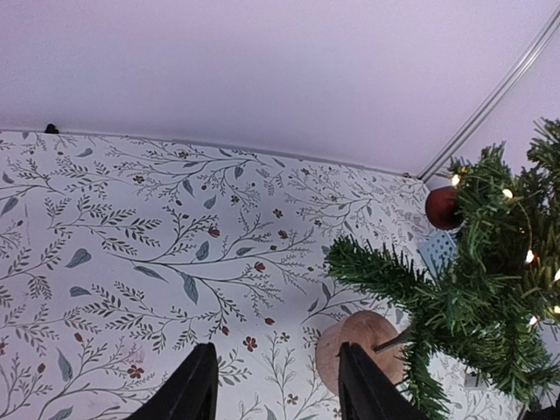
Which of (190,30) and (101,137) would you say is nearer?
(190,30)

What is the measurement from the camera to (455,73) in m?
0.576

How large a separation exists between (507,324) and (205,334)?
285mm

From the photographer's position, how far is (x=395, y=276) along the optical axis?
221mm

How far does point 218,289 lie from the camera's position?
333 mm

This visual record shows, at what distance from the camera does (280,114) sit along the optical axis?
0.526 m

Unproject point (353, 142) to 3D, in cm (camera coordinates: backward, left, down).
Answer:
(-65.7, -17.3, -14.6)

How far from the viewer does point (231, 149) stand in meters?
0.515

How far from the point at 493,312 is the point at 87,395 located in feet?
1.136

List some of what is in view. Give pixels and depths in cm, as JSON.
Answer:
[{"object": "tree", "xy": [490, 290], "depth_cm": 14.0}, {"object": "dark red ball", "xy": [442, 207], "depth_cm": 27.6}]

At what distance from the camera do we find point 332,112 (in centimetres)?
56.4

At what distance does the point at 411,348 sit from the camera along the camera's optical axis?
0.204 meters

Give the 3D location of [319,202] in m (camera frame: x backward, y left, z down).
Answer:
(-0.530, -0.076, -0.007)

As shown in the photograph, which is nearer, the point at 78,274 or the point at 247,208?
the point at 78,274

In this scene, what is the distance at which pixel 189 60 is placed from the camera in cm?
38.3

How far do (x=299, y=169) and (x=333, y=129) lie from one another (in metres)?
0.120

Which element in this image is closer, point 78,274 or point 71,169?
point 78,274

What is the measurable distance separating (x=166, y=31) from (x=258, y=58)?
147mm
